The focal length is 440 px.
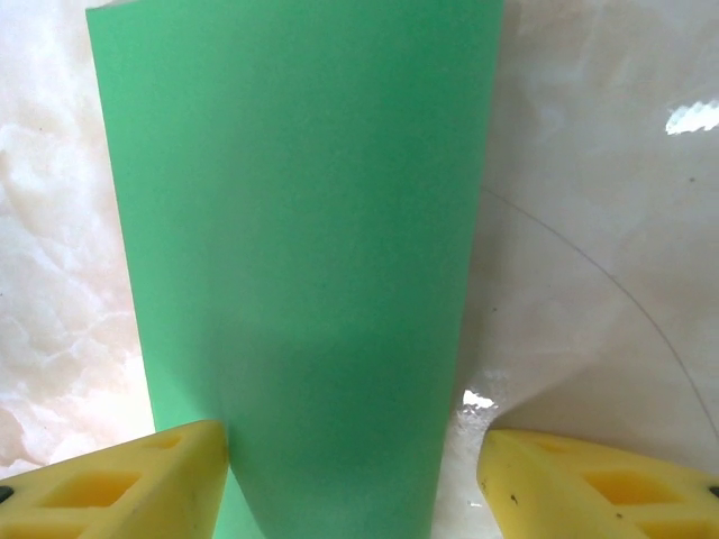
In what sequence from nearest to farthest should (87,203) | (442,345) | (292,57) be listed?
(292,57), (442,345), (87,203)

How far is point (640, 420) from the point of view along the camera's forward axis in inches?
3.07

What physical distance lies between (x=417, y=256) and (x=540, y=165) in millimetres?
25

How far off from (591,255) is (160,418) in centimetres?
10.6

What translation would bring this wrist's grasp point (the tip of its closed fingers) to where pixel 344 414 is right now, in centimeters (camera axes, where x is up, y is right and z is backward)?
(1.0, -0.3, 1.4)

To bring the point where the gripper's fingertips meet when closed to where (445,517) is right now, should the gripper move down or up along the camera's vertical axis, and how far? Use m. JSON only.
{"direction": "down", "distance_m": 0.021}

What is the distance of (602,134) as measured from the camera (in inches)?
2.60

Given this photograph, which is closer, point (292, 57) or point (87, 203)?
point (292, 57)

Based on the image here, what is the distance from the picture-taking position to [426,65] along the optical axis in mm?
58

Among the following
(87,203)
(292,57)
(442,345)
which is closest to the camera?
(292,57)

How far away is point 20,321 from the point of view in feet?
0.45

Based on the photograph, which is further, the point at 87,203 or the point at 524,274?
the point at 87,203

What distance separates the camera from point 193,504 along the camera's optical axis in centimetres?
7.7

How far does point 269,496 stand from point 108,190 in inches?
3.14

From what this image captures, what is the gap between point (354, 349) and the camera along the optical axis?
7.4 centimetres

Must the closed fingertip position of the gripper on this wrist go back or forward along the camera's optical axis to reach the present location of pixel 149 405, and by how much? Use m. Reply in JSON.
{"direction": "forward", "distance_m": 0.033}

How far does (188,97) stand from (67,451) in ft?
0.47

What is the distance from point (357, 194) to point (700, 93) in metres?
0.05

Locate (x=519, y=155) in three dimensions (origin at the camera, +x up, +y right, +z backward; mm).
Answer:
(19, 26, -71)

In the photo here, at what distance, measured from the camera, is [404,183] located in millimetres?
63

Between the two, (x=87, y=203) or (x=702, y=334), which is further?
(x=87, y=203)

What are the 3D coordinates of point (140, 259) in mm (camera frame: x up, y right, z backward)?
(3, -47, -95)

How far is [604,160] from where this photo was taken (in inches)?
2.64

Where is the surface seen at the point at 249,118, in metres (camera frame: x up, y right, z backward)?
(0.023, -0.016, -0.065)

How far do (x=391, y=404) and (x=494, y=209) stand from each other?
1.52 inches

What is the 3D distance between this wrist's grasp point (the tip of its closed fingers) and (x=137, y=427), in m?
0.08

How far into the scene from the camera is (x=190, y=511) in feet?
0.25
